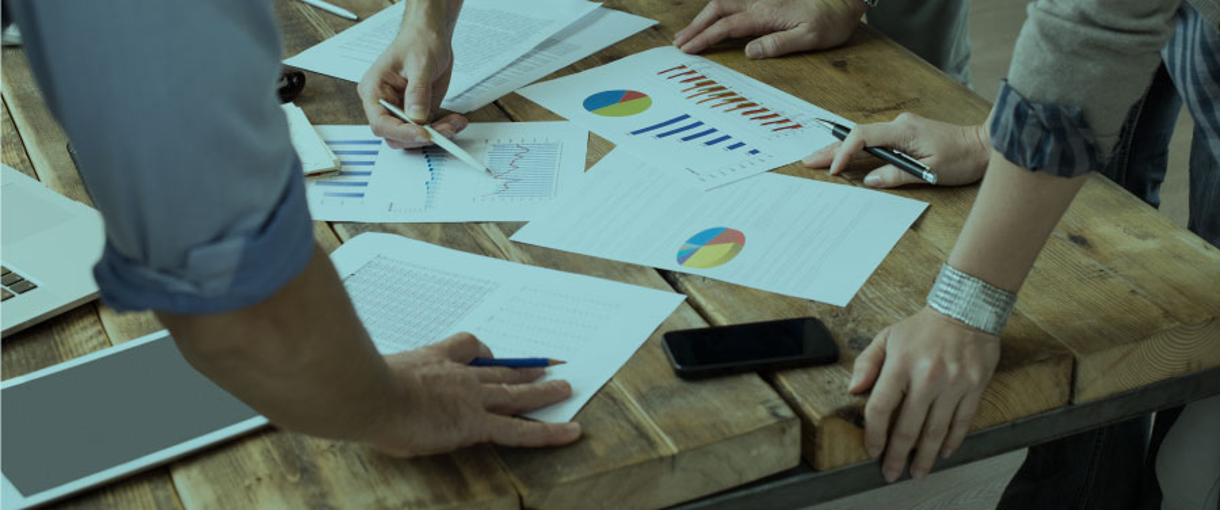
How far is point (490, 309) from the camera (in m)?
1.053
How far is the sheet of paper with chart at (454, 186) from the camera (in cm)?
130.0
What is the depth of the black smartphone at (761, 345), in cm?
97.8
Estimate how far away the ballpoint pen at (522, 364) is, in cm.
94.3
